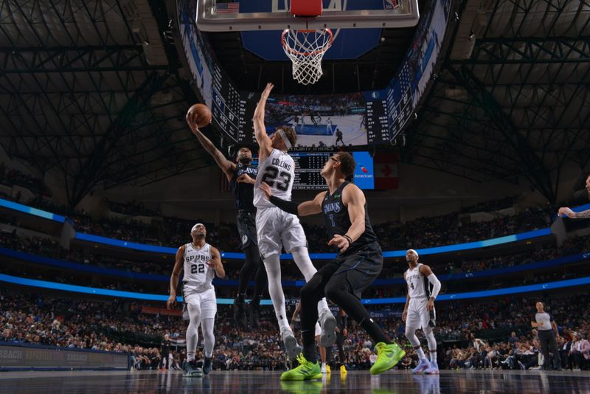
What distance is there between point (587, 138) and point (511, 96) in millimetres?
7087

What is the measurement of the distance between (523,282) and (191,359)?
2883cm

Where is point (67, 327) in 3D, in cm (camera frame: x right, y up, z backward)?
(-1114, -641, -2381)

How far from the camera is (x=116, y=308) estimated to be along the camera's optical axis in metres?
31.6

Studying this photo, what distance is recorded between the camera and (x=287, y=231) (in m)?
5.93

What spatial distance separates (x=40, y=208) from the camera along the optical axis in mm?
28766

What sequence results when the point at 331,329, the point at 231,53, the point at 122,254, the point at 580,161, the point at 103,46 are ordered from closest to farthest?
the point at 331,329, the point at 103,46, the point at 231,53, the point at 580,161, the point at 122,254

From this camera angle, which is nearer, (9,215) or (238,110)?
(238,110)

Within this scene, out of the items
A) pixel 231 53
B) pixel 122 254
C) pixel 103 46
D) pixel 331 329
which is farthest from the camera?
pixel 122 254

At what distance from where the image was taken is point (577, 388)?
136 inches

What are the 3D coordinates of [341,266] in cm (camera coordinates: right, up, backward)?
(43, -64, -443)

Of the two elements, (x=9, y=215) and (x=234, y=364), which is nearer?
(x=234, y=364)

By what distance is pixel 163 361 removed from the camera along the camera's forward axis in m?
23.5

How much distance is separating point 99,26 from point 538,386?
833 inches

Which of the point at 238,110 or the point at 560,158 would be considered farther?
the point at 560,158

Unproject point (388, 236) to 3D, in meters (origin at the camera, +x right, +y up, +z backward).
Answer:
(7.00, -2.96, -36.47)

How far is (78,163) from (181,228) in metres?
8.61

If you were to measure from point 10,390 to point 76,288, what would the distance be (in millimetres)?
28255

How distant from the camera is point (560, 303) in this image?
92.1 feet

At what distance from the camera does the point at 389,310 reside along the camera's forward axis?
33125 millimetres

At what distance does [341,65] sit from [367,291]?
1746 centimetres

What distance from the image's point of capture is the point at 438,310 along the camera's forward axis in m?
33.9

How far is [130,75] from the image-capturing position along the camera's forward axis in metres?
23.8
